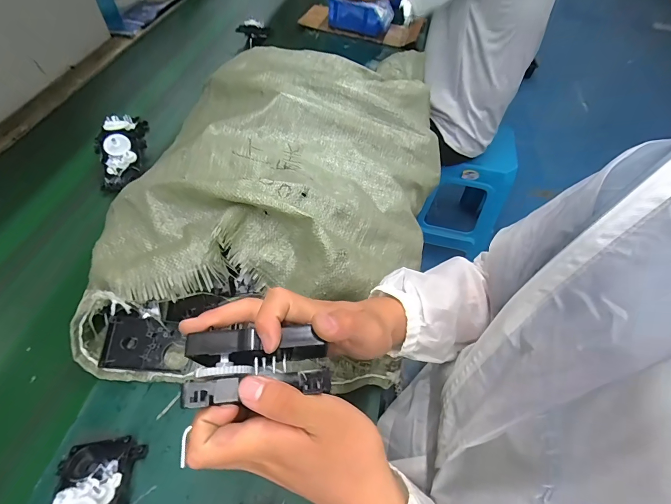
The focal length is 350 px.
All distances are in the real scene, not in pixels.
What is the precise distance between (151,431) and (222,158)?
34.5 centimetres

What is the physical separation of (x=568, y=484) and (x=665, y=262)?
0.15m

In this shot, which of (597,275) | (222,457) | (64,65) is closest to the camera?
(222,457)

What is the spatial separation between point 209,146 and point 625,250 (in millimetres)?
468

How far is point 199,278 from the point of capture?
42.1 cm

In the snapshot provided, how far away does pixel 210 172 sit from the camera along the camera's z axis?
462 mm

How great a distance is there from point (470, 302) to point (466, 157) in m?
0.84

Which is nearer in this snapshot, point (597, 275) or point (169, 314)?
point (597, 275)

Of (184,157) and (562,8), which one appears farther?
(562,8)

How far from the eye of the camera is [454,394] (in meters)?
0.36

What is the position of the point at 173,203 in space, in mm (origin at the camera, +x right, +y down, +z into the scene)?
(-199, -60, 426)

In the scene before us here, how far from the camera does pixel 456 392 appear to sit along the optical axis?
1.184ft

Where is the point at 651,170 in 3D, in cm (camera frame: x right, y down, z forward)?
(21.3, -5.5, 23.3)

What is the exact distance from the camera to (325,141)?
1.768 ft

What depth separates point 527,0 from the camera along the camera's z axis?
0.77m

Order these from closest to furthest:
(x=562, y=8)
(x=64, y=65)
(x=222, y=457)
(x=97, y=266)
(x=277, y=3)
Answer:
1. (x=222, y=457)
2. (x=97, y=266)
3. (x=64, y=65)
4. (x=277, y=3)
5. (x=562, y=8)

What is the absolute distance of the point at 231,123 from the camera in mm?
508

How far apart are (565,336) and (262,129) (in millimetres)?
458

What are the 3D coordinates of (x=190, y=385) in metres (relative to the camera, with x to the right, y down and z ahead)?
(-0.096, 0.088, 0.229)

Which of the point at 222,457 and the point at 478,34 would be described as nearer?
the point at 222,457

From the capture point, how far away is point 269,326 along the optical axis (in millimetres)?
237

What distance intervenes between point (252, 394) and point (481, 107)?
1005mm

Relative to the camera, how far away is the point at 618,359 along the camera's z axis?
202 mm
